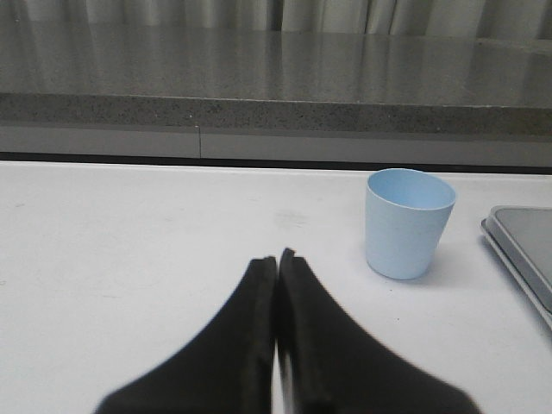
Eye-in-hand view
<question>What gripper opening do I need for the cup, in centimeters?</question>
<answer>roughly 7 cm</answer>
